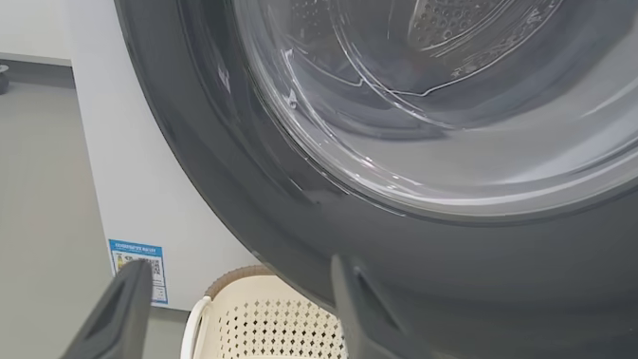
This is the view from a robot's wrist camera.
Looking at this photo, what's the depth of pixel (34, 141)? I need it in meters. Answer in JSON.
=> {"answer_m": 0.725}
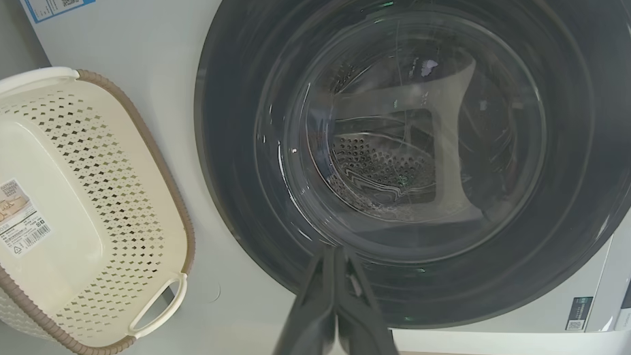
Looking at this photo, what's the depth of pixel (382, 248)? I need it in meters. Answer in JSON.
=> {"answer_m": 0.436}
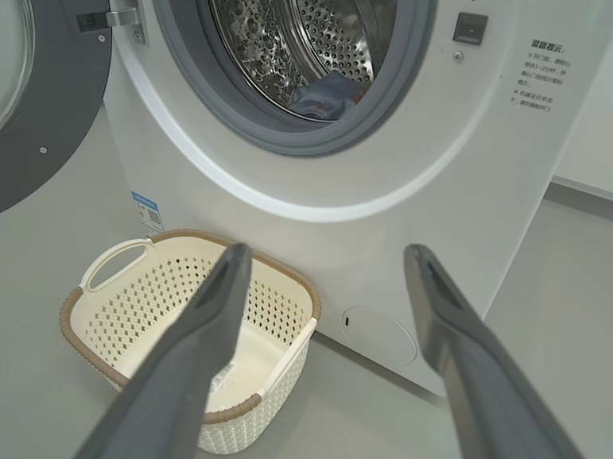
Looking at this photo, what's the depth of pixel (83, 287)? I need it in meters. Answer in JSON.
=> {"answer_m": 0.450}
